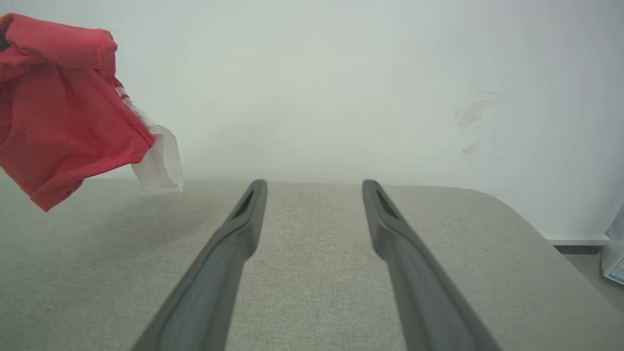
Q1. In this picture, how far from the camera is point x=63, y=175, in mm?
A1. 236 millimetres

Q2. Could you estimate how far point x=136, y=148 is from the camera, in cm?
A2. 28 centimetres

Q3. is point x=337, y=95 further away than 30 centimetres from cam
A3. yes

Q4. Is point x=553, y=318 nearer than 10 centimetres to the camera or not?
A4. no

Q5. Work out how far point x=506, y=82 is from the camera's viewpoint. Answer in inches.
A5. 22 inches

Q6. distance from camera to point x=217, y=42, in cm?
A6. 57 centimetres

